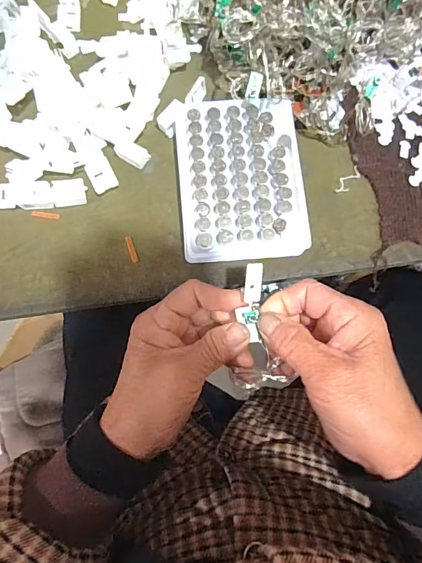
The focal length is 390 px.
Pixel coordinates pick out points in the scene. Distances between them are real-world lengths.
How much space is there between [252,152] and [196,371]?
0.175 meters

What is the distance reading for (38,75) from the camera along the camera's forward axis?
1.056 feet

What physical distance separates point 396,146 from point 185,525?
0.342m

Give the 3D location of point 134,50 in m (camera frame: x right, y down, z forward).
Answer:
(-0.065, -0.198, 0.333)

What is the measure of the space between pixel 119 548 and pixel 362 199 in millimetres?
328

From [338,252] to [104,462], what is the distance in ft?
0.761

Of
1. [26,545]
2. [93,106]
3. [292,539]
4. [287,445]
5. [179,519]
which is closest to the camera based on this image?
[26,545]

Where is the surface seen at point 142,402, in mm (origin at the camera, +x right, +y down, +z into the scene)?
(-43, 76, 244)

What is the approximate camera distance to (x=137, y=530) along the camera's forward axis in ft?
0.944

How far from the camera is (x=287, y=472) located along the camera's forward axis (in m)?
0.332

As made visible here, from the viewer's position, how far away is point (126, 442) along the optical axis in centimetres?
24.2

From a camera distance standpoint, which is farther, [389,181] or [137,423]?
[389,181]

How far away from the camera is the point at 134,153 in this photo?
1.042ft

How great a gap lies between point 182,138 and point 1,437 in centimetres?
66.2

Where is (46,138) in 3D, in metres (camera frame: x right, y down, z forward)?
(-0.132, -0.115, 0.312)

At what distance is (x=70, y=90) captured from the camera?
0.320 metres

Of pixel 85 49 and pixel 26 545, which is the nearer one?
pixel 26 545

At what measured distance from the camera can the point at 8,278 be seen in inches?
12.00

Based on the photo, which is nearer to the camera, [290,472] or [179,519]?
[179,519]

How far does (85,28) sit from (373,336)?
0.355 meters

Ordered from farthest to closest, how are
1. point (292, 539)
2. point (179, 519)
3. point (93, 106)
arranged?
point (93, 106) > point (179, 519) > point (292, 539)

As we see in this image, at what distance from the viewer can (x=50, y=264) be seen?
0.307m

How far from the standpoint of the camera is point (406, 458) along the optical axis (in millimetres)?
211
